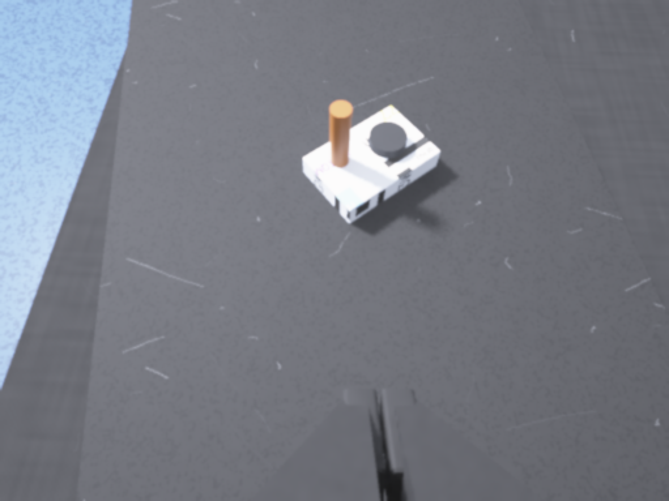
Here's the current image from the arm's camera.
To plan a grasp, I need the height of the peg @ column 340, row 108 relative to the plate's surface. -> 0.039 meters
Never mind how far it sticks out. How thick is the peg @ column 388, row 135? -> 0.021 meters
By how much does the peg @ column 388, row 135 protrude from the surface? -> 0.006 meters
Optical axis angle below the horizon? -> 64 deg
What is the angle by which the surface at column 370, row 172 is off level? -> 0 deg
